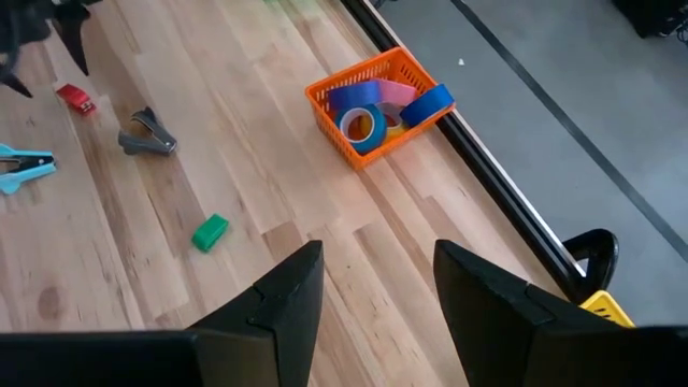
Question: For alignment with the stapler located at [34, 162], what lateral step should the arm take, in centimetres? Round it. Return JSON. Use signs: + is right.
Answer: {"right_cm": -34}

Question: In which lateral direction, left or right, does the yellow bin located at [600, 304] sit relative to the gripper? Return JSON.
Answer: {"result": "right"}

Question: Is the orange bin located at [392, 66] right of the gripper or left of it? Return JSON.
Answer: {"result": "right"}

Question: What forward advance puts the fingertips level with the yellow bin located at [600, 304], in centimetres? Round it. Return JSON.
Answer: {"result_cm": 19}

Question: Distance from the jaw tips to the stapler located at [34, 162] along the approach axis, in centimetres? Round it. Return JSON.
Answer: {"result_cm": 25}

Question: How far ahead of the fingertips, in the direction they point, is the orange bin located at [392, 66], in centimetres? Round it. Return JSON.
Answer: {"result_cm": 40}

